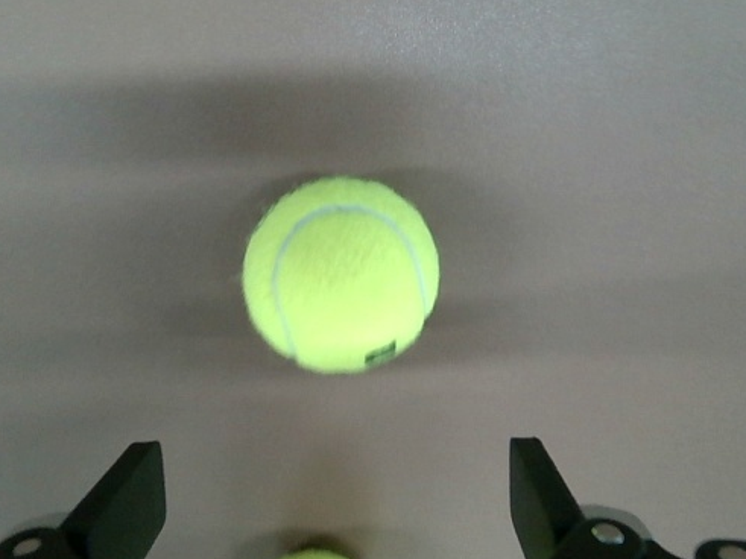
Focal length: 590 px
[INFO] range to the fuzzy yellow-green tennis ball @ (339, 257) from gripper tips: 57 mm
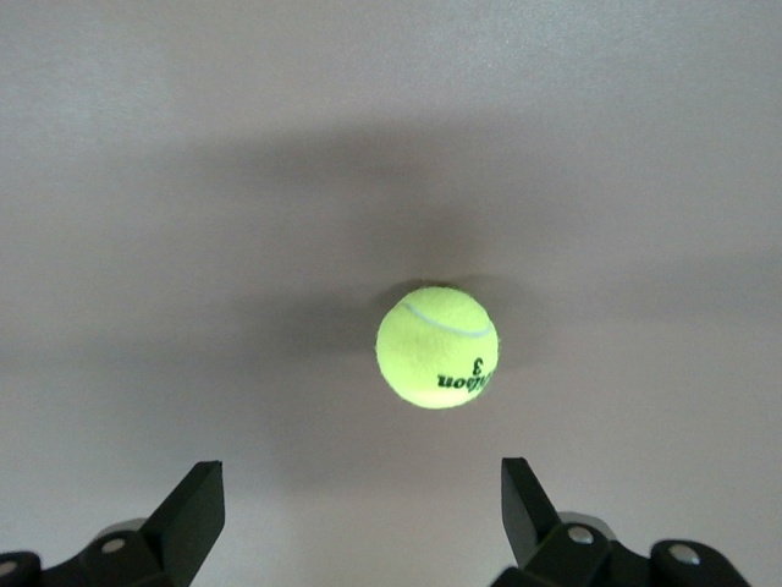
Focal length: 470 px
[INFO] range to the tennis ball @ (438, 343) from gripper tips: 92 mm
